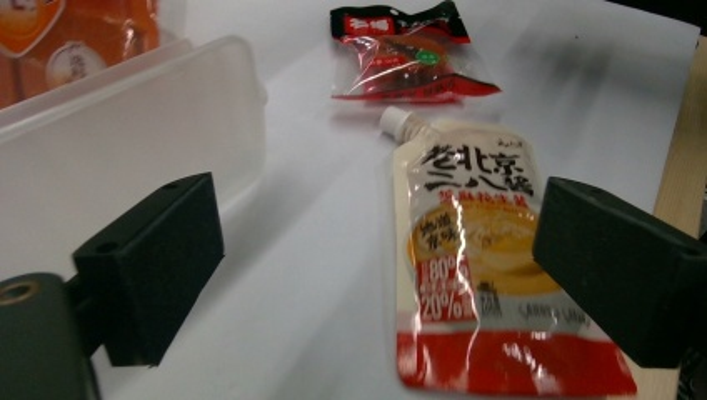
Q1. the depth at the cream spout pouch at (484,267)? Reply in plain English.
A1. Somewhere near 157 millimetres.

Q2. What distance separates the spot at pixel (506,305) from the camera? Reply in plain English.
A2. The camera is 147 millimetres from the spot at pixel (506,305).

